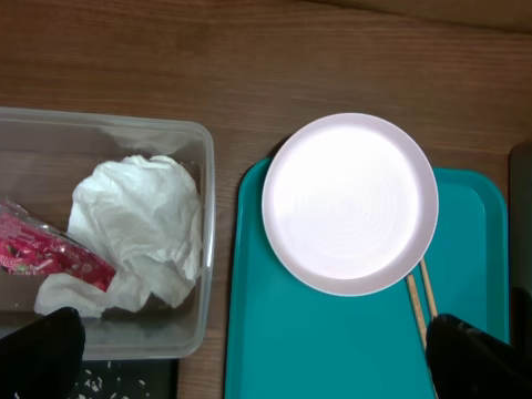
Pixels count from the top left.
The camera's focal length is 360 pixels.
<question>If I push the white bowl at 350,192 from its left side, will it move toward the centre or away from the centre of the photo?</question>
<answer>away from the centre</answer>
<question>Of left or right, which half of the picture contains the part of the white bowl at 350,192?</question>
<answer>right</answer>
